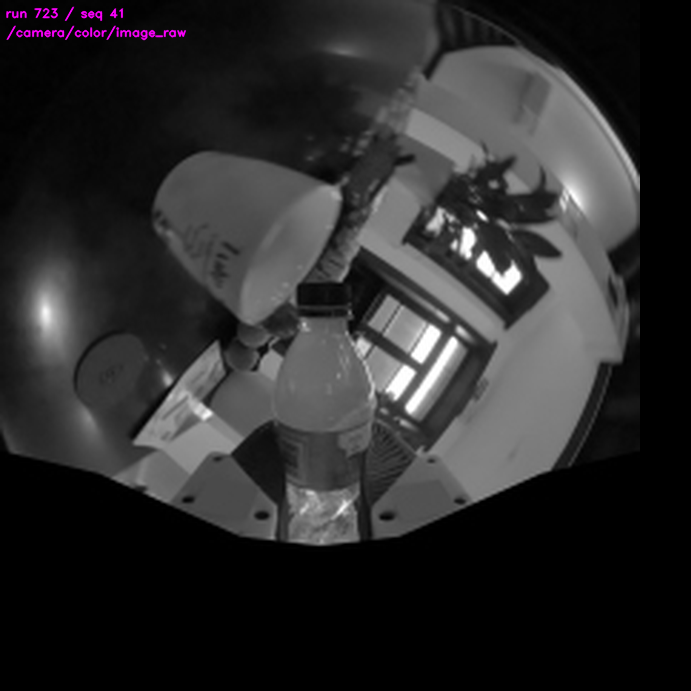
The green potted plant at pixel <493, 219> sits 45 cm from the camera.
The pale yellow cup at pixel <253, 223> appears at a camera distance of 10 cm.
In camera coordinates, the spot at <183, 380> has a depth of 31 cm.
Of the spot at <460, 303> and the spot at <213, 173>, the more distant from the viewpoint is the spot at <460, 303>.
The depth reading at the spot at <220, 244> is 10 cm.
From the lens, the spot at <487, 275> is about 279 cm away.
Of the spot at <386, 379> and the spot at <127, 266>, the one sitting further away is the spot at <386, 379>.
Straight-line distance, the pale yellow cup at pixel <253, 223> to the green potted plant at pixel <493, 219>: 60 cm.
